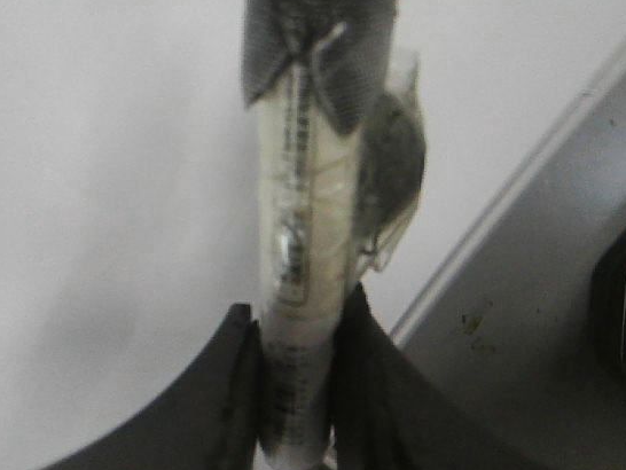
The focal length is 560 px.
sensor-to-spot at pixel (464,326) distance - 922 mm
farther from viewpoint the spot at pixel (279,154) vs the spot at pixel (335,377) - The spot at pixel (335,377)
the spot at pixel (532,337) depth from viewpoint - 893 mm
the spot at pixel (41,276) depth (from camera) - 205 mm
